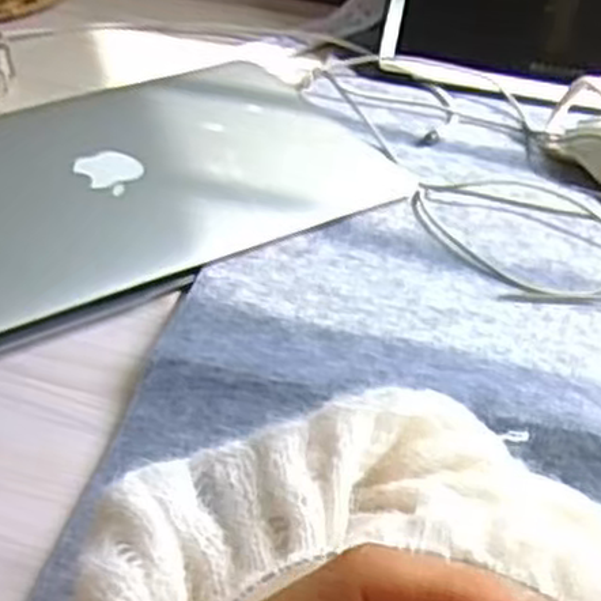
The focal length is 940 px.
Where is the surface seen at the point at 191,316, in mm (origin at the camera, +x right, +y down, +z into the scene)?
(-53, 8, 462)

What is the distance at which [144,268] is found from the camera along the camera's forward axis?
498mm

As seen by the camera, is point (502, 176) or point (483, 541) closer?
point (483, 541)

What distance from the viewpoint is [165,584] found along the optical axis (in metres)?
0.291

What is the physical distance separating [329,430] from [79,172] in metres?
0.269

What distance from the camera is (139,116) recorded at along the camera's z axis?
1.943 ft

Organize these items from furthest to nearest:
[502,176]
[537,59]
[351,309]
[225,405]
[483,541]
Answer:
1. [537,59]
2. [502,176]
3. [351,309]
4. [225,405]
5. [483,541]

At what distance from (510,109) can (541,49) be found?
0.163ft

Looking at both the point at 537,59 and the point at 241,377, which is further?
the point at 537,59

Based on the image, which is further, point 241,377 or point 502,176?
point 502,176

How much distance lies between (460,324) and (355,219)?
0.092 meters

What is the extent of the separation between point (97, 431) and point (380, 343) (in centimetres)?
14.1

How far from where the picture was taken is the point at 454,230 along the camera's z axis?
53.5cm

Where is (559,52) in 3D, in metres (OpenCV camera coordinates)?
(0.173, -0.163, 0.667)

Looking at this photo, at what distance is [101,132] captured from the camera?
572mm

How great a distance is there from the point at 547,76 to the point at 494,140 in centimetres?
7.3

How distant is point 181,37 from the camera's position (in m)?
0.736

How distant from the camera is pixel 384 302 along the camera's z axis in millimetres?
488

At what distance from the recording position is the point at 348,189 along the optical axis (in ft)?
1.813

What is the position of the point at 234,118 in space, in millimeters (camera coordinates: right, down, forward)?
(-41, -108, 595)

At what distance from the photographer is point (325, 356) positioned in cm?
44.2

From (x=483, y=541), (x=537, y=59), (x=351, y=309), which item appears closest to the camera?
(x=483, y=541)

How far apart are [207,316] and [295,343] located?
0.047 metres
